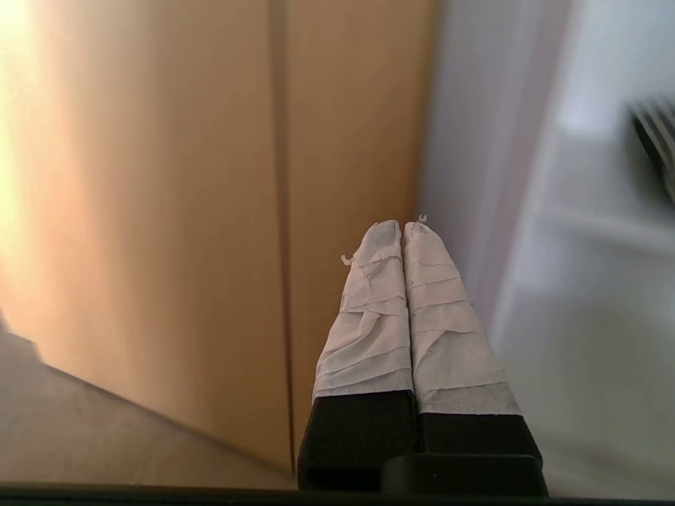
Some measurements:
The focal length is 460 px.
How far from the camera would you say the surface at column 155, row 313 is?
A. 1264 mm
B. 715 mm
B.
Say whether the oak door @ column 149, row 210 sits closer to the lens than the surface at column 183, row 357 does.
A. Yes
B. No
A.
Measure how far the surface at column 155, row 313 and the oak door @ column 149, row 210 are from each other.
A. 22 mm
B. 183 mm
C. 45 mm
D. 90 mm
B.
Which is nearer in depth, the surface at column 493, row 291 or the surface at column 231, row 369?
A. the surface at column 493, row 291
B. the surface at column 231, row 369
A.
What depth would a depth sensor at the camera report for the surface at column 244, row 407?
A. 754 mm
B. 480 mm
A.
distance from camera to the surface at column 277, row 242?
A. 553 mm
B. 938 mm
A.
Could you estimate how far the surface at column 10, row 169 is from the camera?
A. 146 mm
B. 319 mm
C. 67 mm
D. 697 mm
D.
